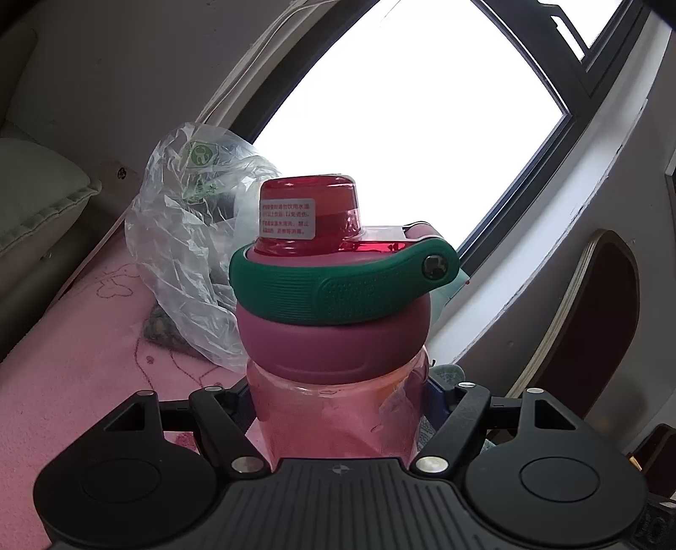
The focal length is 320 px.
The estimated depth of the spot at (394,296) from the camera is 3 inches.
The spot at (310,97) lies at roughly 18 inches from the camera.
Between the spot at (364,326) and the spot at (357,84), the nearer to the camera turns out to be the spot at (364,326).
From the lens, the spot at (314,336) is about 3 inches away.
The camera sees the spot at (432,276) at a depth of 3 inches.
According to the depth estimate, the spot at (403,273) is 3 inches from the camera.
